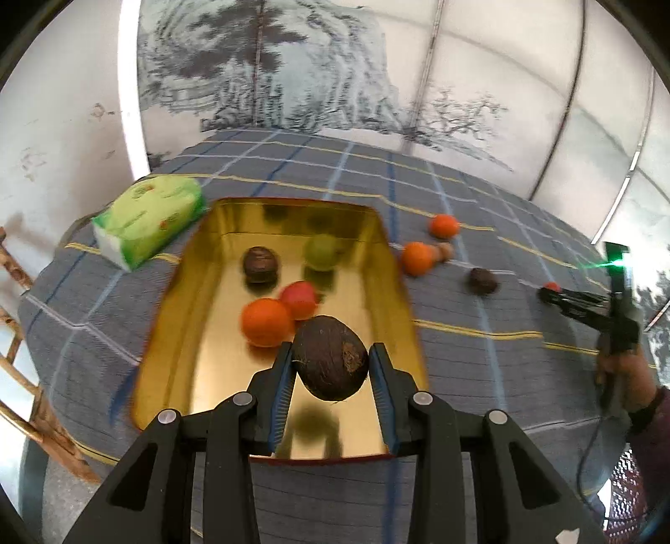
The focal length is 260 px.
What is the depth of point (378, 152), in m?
0.582
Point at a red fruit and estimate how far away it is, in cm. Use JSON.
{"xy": [297, 300], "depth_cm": 19.9}
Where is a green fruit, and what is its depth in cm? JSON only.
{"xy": [321, 251], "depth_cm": 23.9}
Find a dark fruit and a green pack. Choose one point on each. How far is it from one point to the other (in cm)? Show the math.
Dark fruit: at (260, 263), depth ≈ 22.7 cm
Green pack: at (150, 226), depth ≈ 21.9 cm
Difference across the image ≈ 13.4 cm
Depth difference = 22.7 − 21.9 = 0.8 cm
Total distance = √(difference across the image² + depth difference²) = √(13.4² + 0.8²) = 13.4 cm
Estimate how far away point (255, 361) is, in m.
0.185
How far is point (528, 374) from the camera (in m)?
0.197
